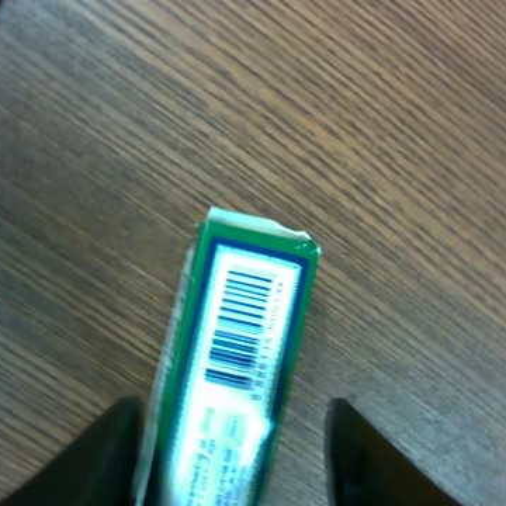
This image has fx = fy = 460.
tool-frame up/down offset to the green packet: up by 0.03 m
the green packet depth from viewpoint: 0.09 m
